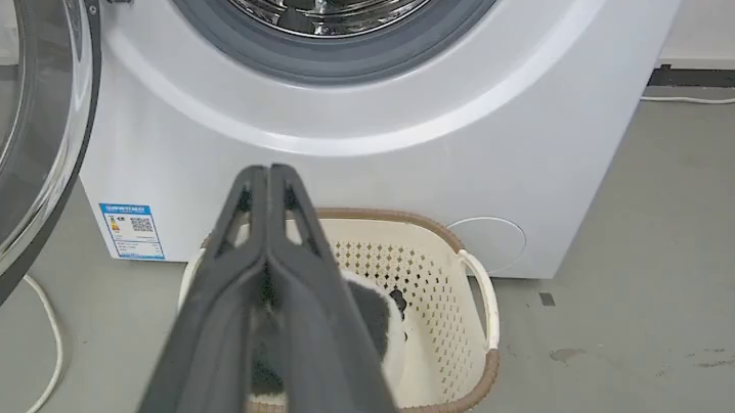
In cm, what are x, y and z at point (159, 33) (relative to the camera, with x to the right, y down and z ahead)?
(-20.5, -17.1, 45.7)

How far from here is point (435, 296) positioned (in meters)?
0.610

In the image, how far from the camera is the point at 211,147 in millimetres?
536

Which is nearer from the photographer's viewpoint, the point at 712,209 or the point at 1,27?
the point at 1,27

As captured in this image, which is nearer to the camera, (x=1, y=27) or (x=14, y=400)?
(x=1, y=27)

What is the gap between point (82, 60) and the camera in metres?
0.295

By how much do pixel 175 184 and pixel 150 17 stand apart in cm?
20.5

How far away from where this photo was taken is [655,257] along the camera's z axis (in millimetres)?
797

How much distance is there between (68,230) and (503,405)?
25.81 inches

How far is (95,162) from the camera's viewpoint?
0.543 m

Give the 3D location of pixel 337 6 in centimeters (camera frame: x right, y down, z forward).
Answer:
(-2.9, -19.6, 47.7)

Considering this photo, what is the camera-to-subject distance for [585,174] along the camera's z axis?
1.902 ft

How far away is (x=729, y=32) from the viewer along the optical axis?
1056 millimetres

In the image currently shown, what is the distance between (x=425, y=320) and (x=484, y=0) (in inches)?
14.30

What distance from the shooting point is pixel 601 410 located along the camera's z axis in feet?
2.059

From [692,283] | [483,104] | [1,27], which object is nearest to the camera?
[1,27]

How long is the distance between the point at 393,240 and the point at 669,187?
1.817ft

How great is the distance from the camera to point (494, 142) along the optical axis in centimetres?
54.4

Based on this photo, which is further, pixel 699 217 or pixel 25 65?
pixel 699 217

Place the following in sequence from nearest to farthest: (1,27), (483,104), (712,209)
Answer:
(1,27), (483,104), (712,209)

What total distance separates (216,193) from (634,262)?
597 millimetres

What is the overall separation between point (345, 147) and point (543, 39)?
219 mm

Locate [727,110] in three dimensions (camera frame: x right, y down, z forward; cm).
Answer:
(70.6, -19.2, 108.1)
